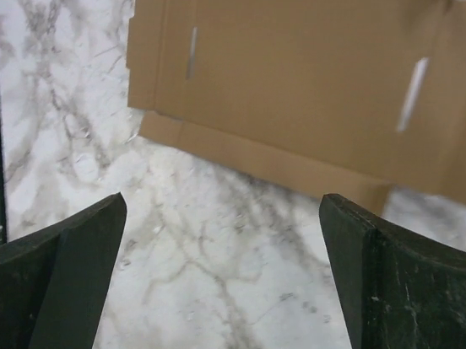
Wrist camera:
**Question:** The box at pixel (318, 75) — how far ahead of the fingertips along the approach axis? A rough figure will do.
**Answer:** 0.13 metres

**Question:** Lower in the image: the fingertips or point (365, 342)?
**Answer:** point (365, 342)

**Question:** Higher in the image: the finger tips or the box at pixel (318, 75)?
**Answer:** the box at pixel (318, 75)

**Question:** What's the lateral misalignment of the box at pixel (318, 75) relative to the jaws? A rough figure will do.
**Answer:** right: 0.07 metres

